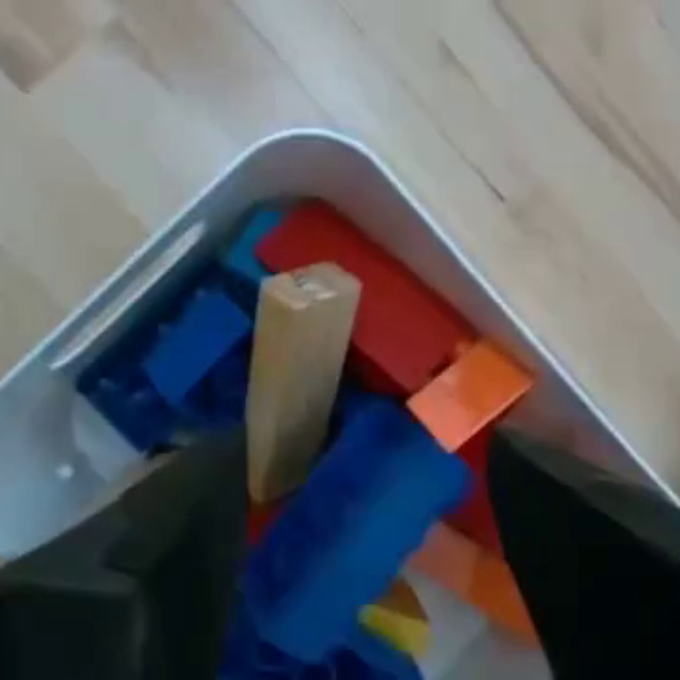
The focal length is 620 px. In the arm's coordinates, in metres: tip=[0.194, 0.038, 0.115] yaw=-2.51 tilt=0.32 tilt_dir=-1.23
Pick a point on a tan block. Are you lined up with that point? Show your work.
Tan block: at (303, 369)
Where the gripper would land: (336, 402)
Offset right in the picture ≈ -0.010 m
Offset up in the picture ≈ 0.010 m
Picture right, in the arm's axes = (cos(yaw), sin(yaw)) = (cos(-2.51), sin(-2.51)) = (-0.807, -0.590)
Picture up, in the arm's axes = (-sin(yaw), cos(yaw)) = (0.590, -0.807)
Move = offset right × picture right + offset up × picture up = -0.010 × (-0.807, -0.590) + 0.010 × (0.590, -0.807) = (0.014, -0.002) m
New position = tip + move = (0.194, 0.038) + (0.014, -0.002) = (0.208, 0.036) m
Length of the move = √(0.014² + (-0.002)²) = 0.014 m
Lined up (within 0.02 m)? 0.014 < 0.02, so yes
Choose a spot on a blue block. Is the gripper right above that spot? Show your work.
Blue block: at (354, 510)
Where the gripper would land: (336, 402)
Offset right in the picture ≈ 0.003 m
Offset up in the picture ≈ -0.027 m
Picture right, in the arm's axes = (cos(yaw), sin(yaw)) = (cos(-2.51), sin(-2.51)) = (-0.807, -0.590)
Picture up, in the arm's axes = (-sin(yaw), cos(yaw)) = (0.590, -0.807)
Move = offset right × picture right + offset up × picture up = 0.003 × (-0.807, -0.590) + (-0.027) × (0.590, -0.807) = (-0.018, 0.020) m
New position = tip + move = (0.194, 0.038) + (-0.018, 0.020) = (0.176, 0.058) m
Length of the move = √((-0.018)² + 0.020²) = 0.027 m
Lined up (within 0.02 m)? 0.027 ≥ 0.02, so no
